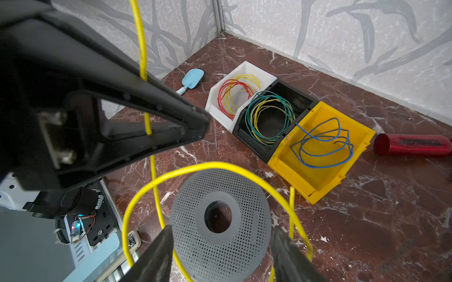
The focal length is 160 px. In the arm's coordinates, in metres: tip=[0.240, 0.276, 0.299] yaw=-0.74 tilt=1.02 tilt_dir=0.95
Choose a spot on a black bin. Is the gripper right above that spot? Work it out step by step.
Black bin: at (270, 123)
Where the gripper would land: (242, 240)
Offset right in the picture ≈ 0.099 m
Offset up in the picture ≈ 0.272 m
Picture right, in the arm's axes = (cos(yaw), sin(yaw)) = (cos(-0.74), sin(-0.74)) = (0.738, -0.674)
Picture up, in the arm's axes = (-sin(yaw), cos(yaw)) = (0.674, 0.738)
Move = offset right × picture right + offset up × picture up = 0.099 × (0.738, -0.674) + 0.272 × (0.674, 0.738) = (0.256, 0.134) m
Goal = tip + move = (0.240, 0.276) + (0.256, 0.134) = (0.496, 0.410) m
Distance to move = √(0.256² + 0.134²) = 0.289 m
Lined up (within 0.02 m)? 0.289 ≥ 0.02, so no
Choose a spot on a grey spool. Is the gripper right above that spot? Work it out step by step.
Grey spool: at (217, 256)
Where the gripper would land: (242, 240)
Offset right in the picture ≈ -0.046 m
Offset up in the picture ≈ -0.023 m
Picture right, in the arm's axes = (cos(yaw), sin(yaw)) = (cos(-0.74), sin(-0.74)) = (0.738, -0.674)
Picture up, in the arm's axes = (-sin(yaw), cos(yaw)) = (0.674, 0.738)
Move = offset right × picture right + offset up × picture up = -0.046 × (0.738, -0.674) + (-0.023) × (0.674, 0.738) = (-0.049, 0.014) m
Goal = tip + move = (0.240, 0.276) + (-0.049, 0.014) = (0.191, 0.290) m
Distance to move = √((-0.049)² + 0.014²) = 0.051 m
Lined up (within 0.02 m)? 0.051 ≥ 0.02, so no
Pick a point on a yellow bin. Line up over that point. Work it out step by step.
Yellow bin: at (314, 179)
Where the gripper would land: (242, 240)
Offset right in the picture ≈ 0.171 m
Offset up in the picture ≈ 0.113 m
Picture right, in the arm's axes = (cos(yaw), sin(yaw)) = (cos(-0.74), sin(-0.74)) = (0.738, -0.674)
Picture up, in the arm's axes = (-sin(yaw), cos(yaw)) = (0.674, 0.738)
Move = offset right × picture right + offset up × picture up = 0.171 × (0.738, -0.674) + 0.113 × (0.674, 0.738) = (0.202, -0.032) m
Goal = tip + move = (0.240, 0.276) + (0.202, -0.032) = (0.442, 0.244) m
Distance to move = √(0.202² + (-0.032)²) = 0.205 m
Lined up already (within 0.02 m)? 0.205 ≥ 0.02, so no
